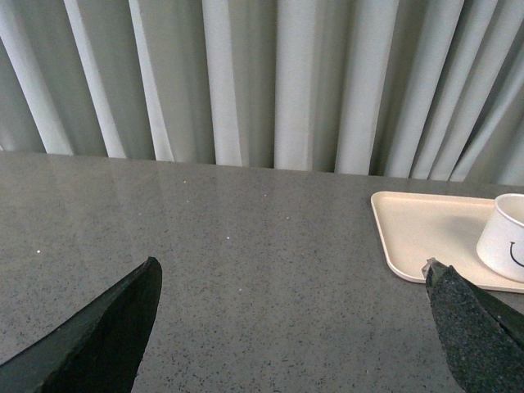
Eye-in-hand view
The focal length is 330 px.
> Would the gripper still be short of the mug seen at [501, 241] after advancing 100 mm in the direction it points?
yes
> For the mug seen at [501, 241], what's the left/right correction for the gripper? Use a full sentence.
To line the gripper up with the mug seen at [501, 241], it needs to move 29.2 cm to the right.
